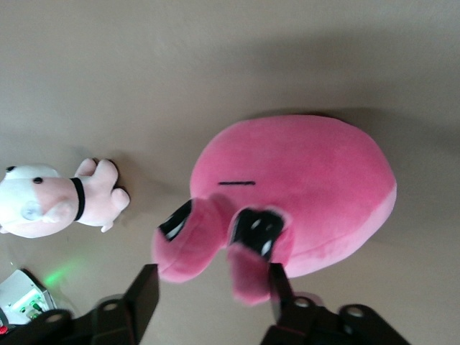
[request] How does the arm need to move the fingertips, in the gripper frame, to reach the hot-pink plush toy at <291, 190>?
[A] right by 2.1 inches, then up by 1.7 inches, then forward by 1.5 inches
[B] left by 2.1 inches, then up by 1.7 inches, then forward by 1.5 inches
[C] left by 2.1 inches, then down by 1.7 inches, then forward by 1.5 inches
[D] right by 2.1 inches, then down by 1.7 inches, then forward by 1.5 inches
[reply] [A]
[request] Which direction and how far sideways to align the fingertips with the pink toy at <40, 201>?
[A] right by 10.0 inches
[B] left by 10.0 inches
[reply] [B]
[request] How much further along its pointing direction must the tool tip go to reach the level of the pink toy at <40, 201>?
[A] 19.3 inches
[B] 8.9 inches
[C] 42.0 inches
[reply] [B]
